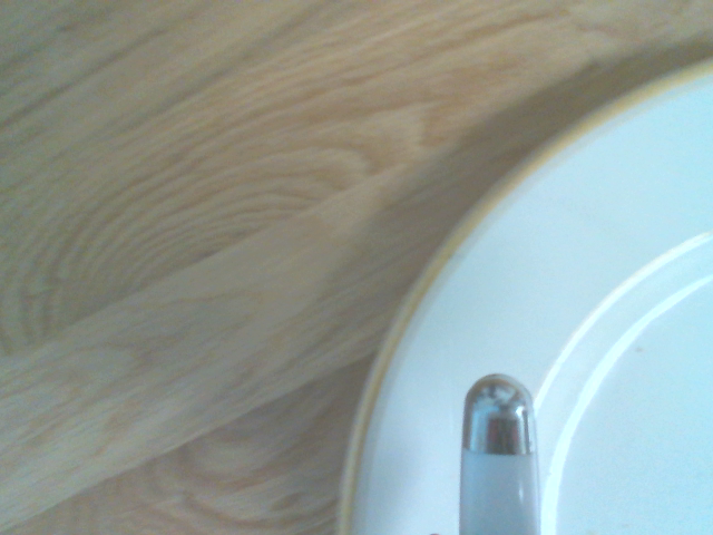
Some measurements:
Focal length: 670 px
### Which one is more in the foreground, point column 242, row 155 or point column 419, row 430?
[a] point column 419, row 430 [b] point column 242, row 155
a

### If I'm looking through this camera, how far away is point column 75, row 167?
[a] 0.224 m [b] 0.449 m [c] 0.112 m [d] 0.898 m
a

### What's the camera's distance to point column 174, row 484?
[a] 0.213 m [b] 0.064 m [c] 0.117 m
a

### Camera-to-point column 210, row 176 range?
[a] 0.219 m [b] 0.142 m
a

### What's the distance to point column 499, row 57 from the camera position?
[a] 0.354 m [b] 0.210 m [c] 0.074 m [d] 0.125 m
b

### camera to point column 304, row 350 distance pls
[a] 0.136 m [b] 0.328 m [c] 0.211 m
c

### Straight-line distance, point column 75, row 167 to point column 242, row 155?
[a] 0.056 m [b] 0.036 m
a

